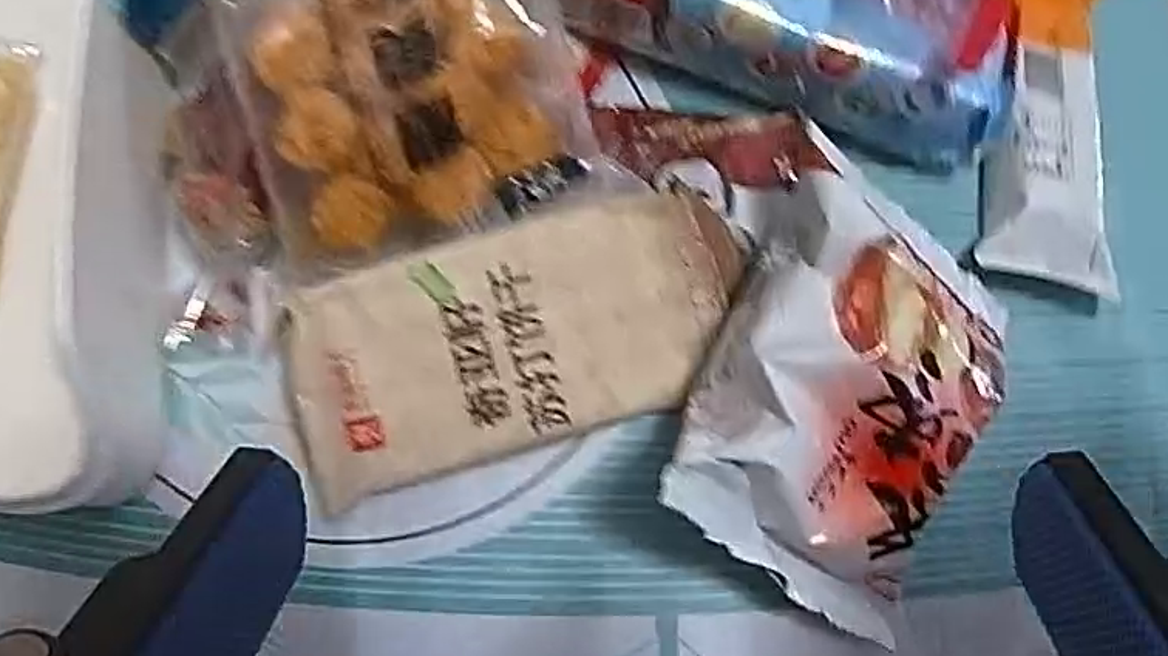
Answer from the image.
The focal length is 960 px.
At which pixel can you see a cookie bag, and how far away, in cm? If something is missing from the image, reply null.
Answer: 393,71, 23.9 cm
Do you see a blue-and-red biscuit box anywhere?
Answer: yes
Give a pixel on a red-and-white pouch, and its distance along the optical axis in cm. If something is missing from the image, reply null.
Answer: 856,395, 22.3 cm
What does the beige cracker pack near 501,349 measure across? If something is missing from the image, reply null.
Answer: ~5.9 cm
